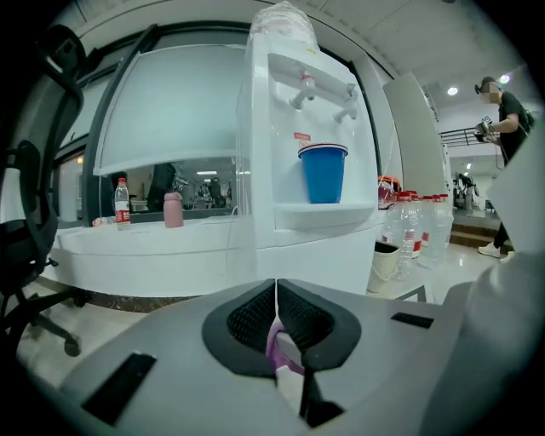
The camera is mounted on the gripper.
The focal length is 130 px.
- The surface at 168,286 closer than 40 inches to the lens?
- Yes.
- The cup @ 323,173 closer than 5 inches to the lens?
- No.
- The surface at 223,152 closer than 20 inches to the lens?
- No.
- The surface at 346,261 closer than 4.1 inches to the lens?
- No.
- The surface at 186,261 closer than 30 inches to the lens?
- Yes.
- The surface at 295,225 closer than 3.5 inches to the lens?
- No.
